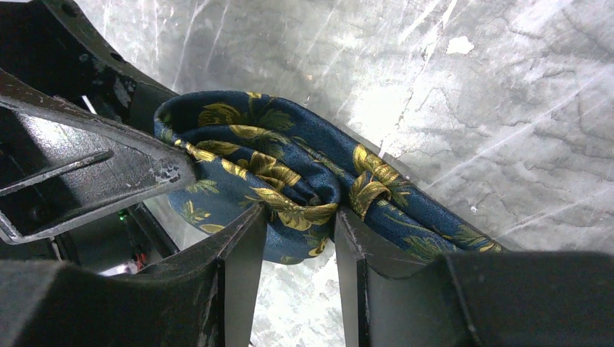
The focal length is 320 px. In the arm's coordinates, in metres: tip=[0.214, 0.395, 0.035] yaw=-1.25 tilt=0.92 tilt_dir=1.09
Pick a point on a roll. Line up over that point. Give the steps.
Roll: pixel (297, 196)
Where the gripper would land: (300, 211)
Gap right in the image: about 0.005 m
Gap up in the image: about 0.010 m
Image right, in the arm's axes = (cos(yaw), sin(yaw)) = (cos(-1.25), sin(-1.25)) = (0.315, -0.949)
Image up, in the arm's axes = (-sin(yaw), cos(yaw)) = (0.949, 0.315)
Move = gap right * image right + gap up * image up = 0.005 * (0.315, -0.949) + 0.010 * (0.949, 0.315) = (0.011, -0.002) m
New position = tip + move = (0.214, 0.395) + (0.011, -0.002) = (0.225, 0.393) m
Distance to move = sqrt(0.011^2 + (-0.002)^2) = 0.011 m
Lined up before moving (within 0.02 m)? 0.011 < 0.02, so yes
